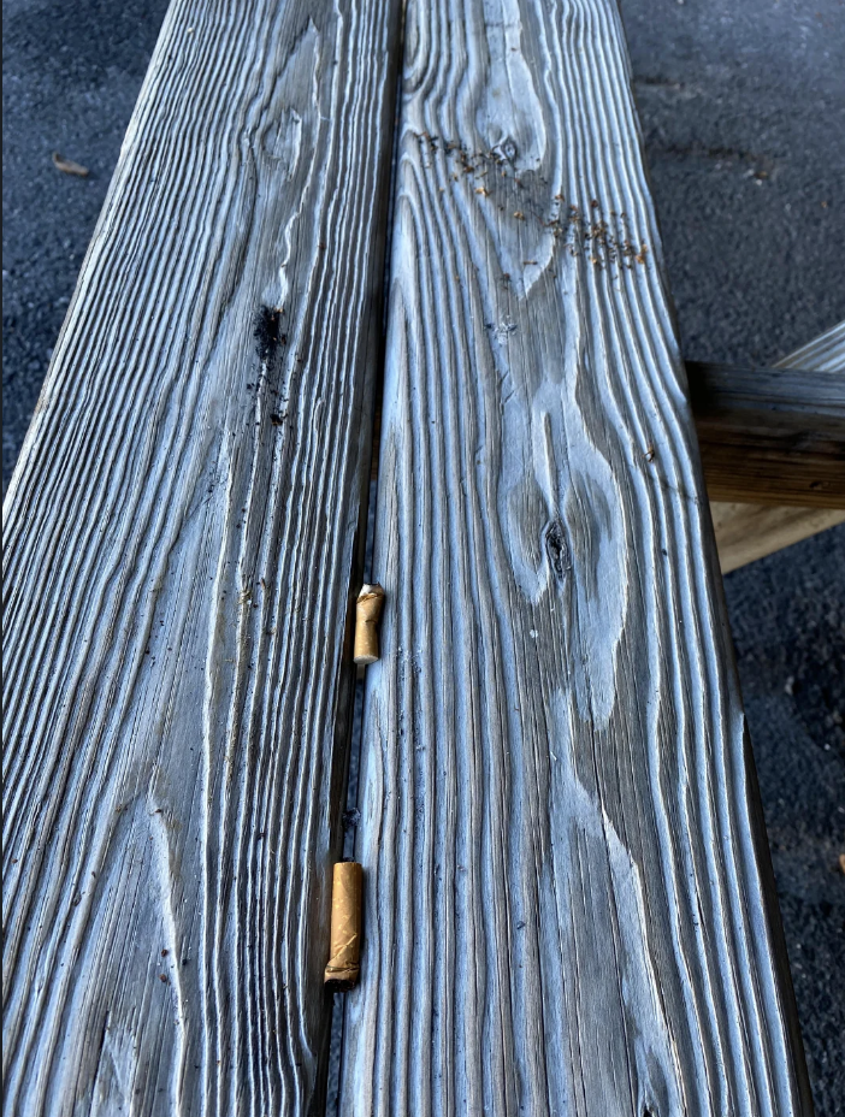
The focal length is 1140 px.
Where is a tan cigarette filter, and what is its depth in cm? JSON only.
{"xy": [346, 926], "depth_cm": 21.2}
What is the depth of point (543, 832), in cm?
22.4
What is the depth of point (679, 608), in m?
0.258
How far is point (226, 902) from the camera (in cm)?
21.2
